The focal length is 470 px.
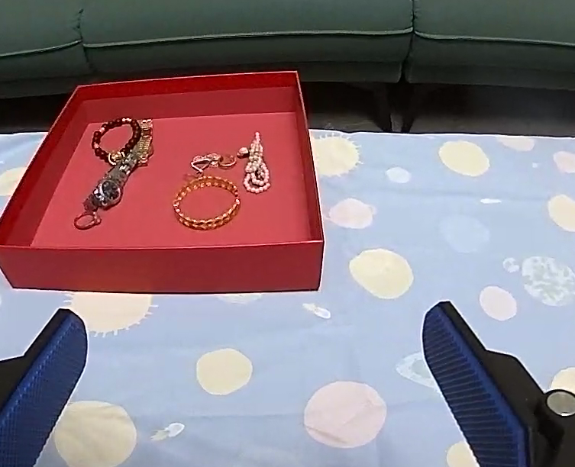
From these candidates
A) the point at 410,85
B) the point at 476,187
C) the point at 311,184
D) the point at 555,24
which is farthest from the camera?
the point at 410,85

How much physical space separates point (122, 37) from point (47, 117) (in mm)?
507

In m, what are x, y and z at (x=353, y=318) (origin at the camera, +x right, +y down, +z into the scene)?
(0.045, 0.058, 0.312)

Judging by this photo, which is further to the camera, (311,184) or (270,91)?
(270,91)

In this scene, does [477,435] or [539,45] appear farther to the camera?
[539,45]

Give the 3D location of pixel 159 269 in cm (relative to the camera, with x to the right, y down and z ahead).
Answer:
(-8.4, 2.5, 30.6)

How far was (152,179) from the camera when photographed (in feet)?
1.362

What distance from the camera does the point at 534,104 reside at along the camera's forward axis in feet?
4.027

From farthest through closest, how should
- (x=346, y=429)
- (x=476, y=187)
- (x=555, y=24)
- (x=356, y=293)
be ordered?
(x=555, y=24)
(x=476, y=187)
(x=356, y=293)
(x=346, y=429)

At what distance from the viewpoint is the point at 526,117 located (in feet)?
3.870

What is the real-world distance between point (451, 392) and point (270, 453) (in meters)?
0.180

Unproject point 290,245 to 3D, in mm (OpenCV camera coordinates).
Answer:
(2, 7, 294)

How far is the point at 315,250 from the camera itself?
0.981 ft

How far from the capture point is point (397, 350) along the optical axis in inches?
11.57

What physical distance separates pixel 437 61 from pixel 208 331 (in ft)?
2.718

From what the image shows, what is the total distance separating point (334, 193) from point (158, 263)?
16.7 centimetres

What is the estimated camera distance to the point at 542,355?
0.282 m

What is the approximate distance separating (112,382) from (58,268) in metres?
0.091

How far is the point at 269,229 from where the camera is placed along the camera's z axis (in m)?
0.372

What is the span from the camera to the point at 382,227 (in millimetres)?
372

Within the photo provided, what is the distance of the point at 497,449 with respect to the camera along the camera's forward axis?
0.243 feet

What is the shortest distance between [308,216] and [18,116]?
4.037ft

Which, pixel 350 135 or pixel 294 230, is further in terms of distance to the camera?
pixel 350 135
